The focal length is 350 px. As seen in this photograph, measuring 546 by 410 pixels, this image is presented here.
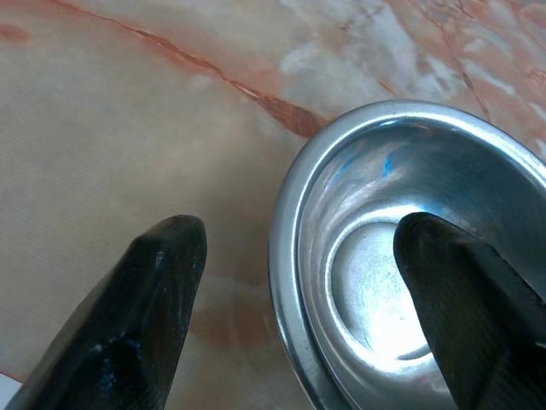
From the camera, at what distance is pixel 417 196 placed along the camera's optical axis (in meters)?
0.146

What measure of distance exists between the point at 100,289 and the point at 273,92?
12.7cm

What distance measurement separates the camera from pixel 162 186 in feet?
0.430

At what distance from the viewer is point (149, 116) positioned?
0.142 meters

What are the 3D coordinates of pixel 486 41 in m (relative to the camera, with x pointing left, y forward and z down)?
(-0.141, 0.230, -0.109)

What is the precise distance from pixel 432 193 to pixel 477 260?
0.267 feet

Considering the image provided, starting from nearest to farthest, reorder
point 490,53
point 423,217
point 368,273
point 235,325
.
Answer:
1. point 423,217
2. point 235,325
3. point 368,273
4. point 490,53

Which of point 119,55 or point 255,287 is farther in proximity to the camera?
point 119,55

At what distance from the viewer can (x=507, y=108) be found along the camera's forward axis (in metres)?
0.206

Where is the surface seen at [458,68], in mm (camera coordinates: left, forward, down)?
(-112, 210, -83)

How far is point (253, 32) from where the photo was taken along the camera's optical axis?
0.578 feet

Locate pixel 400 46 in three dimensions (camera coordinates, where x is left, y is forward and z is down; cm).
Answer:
(-7.4, 20.4, -9.4)

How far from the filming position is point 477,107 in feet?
0.654

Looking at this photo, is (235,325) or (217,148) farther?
(217,148)

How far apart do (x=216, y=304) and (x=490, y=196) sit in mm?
112

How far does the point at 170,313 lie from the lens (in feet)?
0.227

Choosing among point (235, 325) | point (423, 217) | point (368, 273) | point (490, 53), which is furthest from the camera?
point (490, 53)

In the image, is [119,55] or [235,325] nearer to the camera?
[235,325]

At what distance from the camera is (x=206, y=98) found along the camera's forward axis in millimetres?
153

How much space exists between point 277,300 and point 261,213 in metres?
0.054

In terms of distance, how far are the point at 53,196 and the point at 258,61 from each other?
0.356ft

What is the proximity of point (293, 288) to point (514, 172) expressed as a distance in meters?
0.097

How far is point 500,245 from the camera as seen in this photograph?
0.451 ft
